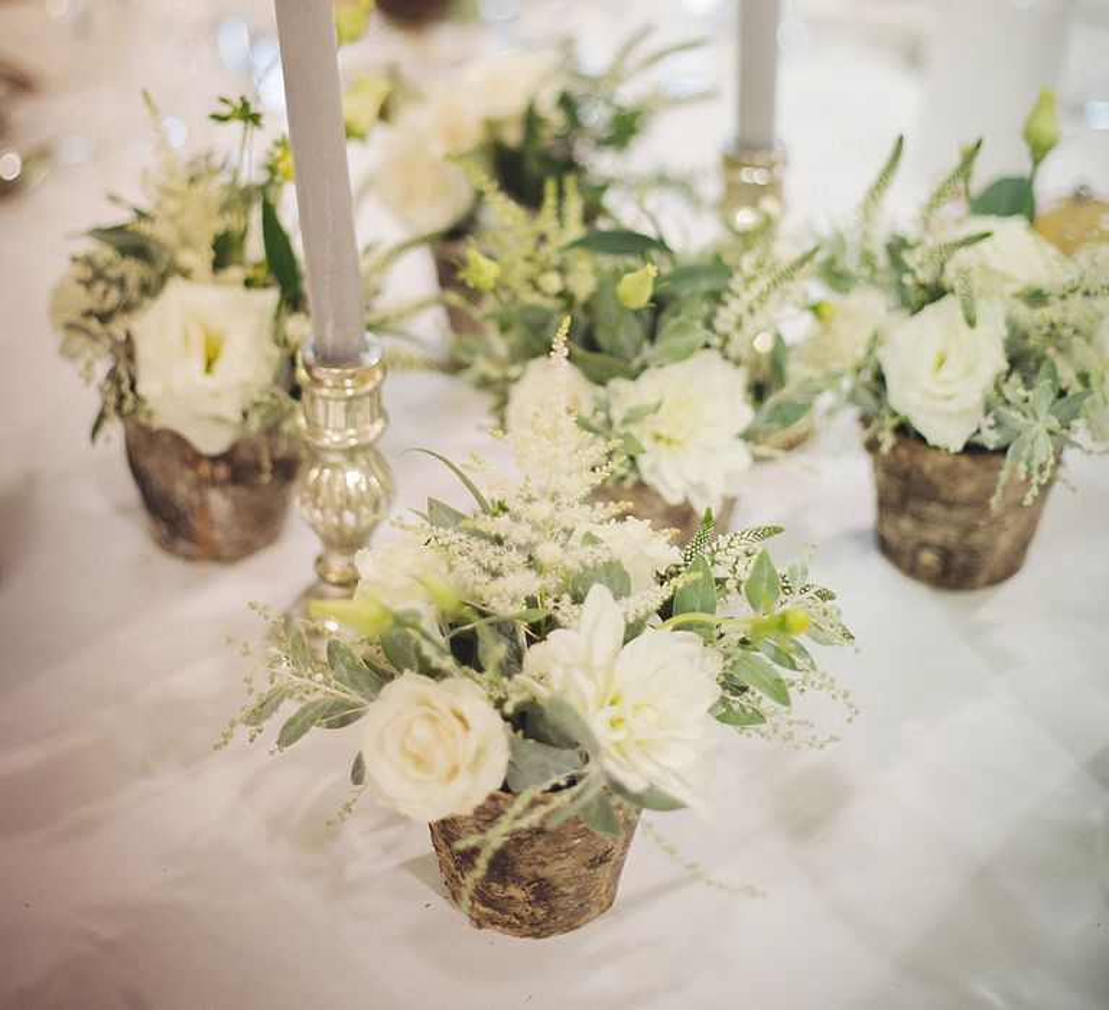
i need the depth for the rustic wooden planter at (x=535, y=870)
In cm, please.
Answer: About 75.5 centimeters.
Along the viewing direction, how far away is the white flower arrangement at (x=552, y=648) (cm)?
Answer: About 70.6 centimeters.
Distance of the rustic wooden planter at (x=535, y=870) relative to the white astilbe plume at (x=536, y=515) (cm)?
Answer: About 15.6 centimeters.
